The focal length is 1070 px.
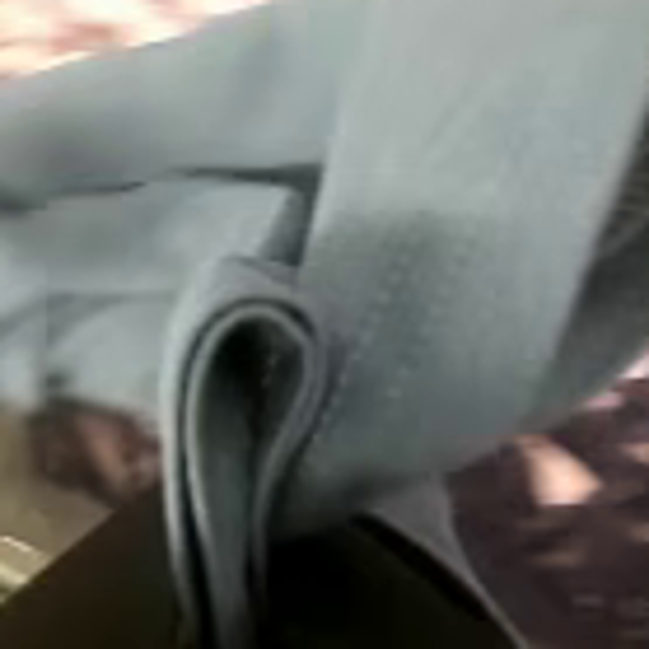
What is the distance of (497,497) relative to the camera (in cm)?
36.6

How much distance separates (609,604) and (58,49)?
0.318 metres

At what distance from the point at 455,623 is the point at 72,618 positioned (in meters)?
0.039

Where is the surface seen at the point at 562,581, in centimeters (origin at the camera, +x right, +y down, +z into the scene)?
(7.6, 8.3, 35.6)

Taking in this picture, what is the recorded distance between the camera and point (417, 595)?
118mm

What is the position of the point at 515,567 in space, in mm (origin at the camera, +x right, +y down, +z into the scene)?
(64, 82, 368)

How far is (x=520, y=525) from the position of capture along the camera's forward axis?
1.188 feet

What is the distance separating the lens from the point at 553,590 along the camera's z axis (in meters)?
0.360

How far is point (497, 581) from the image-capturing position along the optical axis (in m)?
0.374

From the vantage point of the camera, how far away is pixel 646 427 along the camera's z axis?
1.055ft

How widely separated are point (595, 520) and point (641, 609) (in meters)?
0.030

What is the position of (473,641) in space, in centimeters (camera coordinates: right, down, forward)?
(1.5, 3.1, 10.7)

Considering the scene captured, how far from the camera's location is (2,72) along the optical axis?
502 millimetres

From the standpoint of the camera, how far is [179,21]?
40.9 centimetres

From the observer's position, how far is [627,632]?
34.5 centimetres
